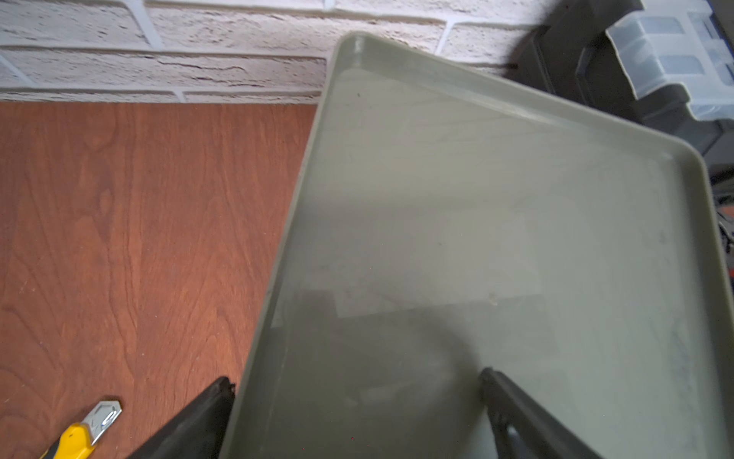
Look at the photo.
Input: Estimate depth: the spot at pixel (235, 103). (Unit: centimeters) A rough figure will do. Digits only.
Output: 35
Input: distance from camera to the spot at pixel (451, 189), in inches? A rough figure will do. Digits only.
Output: 5
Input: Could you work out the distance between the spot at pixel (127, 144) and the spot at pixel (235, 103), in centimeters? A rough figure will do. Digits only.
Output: 13
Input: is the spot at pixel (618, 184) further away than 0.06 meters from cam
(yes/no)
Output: yes
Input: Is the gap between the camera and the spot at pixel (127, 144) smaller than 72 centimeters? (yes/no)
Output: yes
